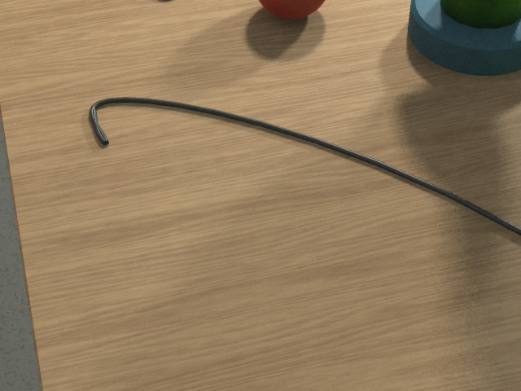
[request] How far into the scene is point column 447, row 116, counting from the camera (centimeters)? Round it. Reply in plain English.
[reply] I'd estimate 88 cm.
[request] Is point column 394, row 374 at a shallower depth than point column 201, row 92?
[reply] yes
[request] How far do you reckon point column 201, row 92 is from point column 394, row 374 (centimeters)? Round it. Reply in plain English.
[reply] Roughly 34 cm in a straight line.
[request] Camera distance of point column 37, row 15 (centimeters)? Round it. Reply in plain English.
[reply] The camera is 99 cm from point column 37, row 15.
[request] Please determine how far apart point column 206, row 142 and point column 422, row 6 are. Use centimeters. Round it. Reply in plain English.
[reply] Estimated: 25 cm.
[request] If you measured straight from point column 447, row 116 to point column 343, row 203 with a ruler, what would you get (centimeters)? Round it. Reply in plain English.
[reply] Just about 15 cm.
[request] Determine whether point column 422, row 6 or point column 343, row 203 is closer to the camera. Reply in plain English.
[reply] Point column 343, row 203 sits closer.
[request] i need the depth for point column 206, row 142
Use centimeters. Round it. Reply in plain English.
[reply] 86 cm.
